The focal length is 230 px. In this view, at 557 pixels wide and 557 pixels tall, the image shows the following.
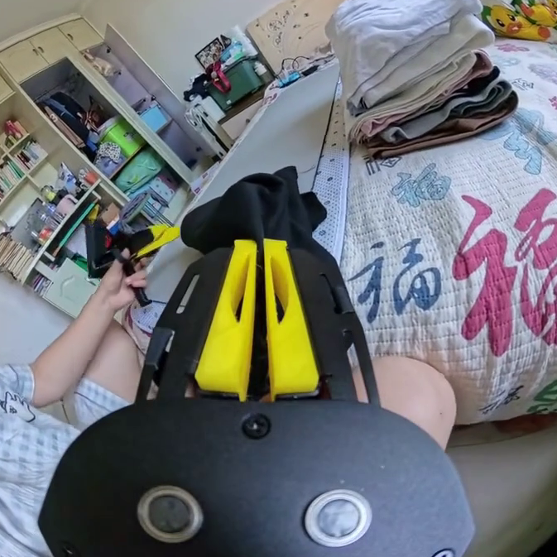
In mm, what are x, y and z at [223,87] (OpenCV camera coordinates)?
(-615, -2179, 2083)

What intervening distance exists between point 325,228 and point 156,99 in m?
4.05

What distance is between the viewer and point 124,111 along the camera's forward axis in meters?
2.14

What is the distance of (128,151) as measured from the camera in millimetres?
2465

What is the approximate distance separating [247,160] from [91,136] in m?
2.87

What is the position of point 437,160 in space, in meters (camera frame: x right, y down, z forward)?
(0.317, -0.218, 0.364)

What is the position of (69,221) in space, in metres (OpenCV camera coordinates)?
(-2.394, -0.587, 1.986)

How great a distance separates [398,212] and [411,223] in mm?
37

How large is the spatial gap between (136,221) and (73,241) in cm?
90.9

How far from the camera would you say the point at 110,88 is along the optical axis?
6.410ft

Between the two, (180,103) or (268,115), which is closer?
(268,115)

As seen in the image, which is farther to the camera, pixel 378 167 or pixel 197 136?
pixel 197 136

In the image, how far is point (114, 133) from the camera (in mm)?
2255

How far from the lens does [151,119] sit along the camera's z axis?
270.7 centimetres

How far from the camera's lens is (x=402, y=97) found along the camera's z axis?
373 mm

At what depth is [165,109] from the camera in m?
2.85

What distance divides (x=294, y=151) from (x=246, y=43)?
2.52m

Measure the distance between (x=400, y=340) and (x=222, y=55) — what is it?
3159 mm

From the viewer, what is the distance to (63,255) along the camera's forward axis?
2.04m

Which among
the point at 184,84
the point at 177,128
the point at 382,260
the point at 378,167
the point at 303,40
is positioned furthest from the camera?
the point at 177,128

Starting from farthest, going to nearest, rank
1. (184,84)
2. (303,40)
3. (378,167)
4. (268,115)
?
1. (184,84)
2. (303,40)
3. (268,115)
4. (378,167)

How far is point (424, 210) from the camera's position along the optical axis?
34.4cm

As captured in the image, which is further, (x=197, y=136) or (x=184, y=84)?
(x=197, y=136)
